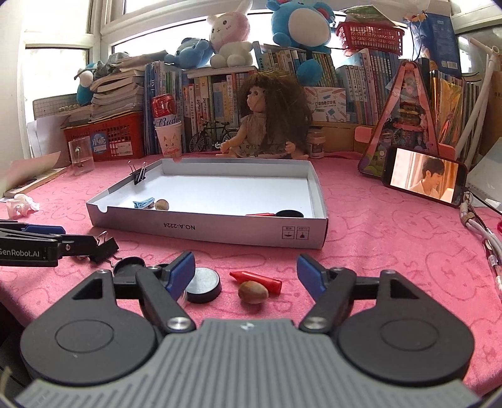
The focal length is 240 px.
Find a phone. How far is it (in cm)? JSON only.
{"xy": [433, 177], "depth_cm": 31.5}
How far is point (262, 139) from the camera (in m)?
0.548
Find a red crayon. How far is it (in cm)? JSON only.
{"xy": [272, 285], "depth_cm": 17.2}
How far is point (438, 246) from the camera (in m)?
0.203
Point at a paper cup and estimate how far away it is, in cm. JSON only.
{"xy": [168, 135], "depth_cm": 59.5}
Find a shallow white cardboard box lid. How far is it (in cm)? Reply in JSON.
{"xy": [210, 196], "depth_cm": 35.7}
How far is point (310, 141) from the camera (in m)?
0.547
